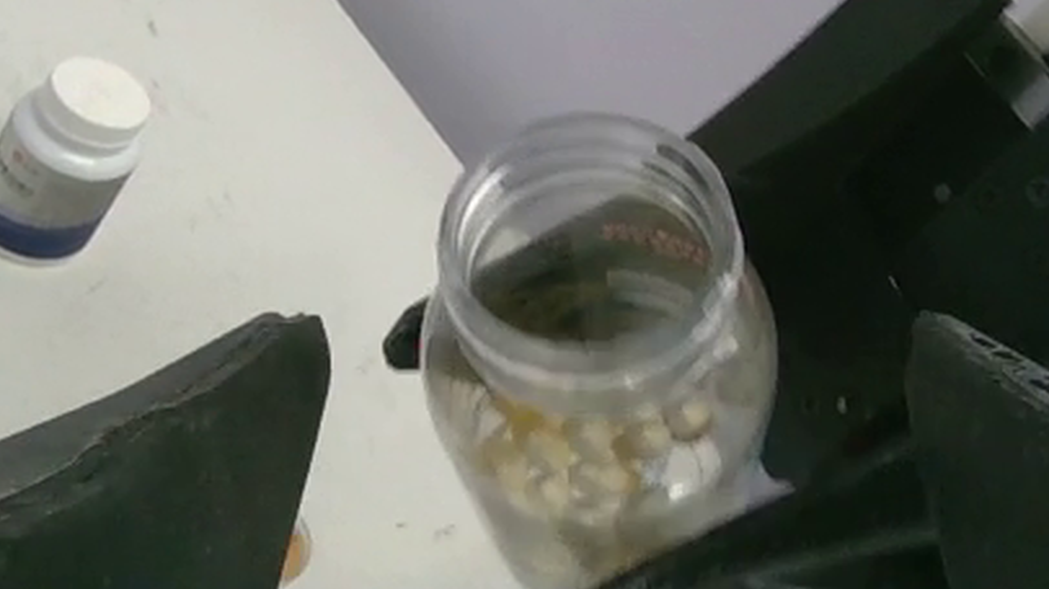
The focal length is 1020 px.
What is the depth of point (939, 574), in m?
0.168
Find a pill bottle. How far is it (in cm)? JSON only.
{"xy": [60, 164], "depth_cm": 39.8}
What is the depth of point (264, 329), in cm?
13.4
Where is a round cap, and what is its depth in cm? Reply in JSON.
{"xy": [89, 99], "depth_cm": 39.8}
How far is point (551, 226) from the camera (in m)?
0.131
